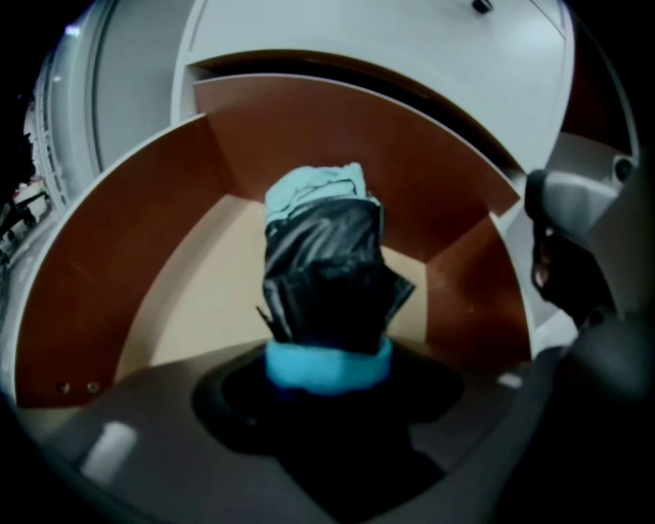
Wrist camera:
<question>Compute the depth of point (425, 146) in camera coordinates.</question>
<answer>3.1 inches</answer>
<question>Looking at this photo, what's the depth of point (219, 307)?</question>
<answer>4.3 inches</answer>
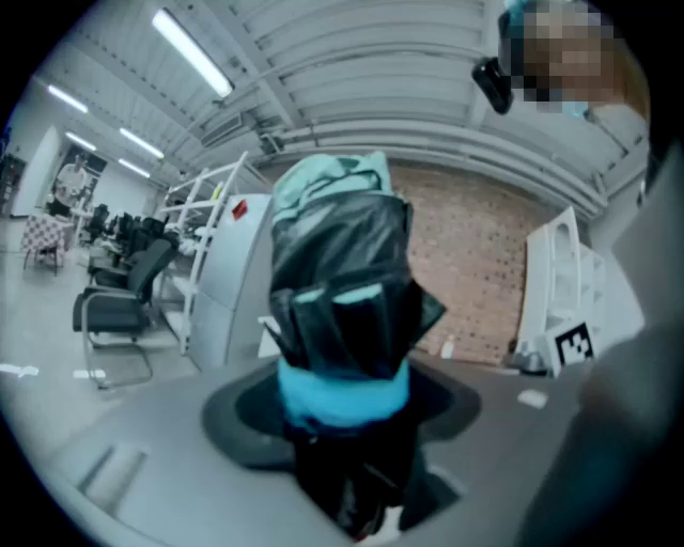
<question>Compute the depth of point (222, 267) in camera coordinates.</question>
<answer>40.4 inches</answer>
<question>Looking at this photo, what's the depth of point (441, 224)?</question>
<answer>48.3 inches</answer>
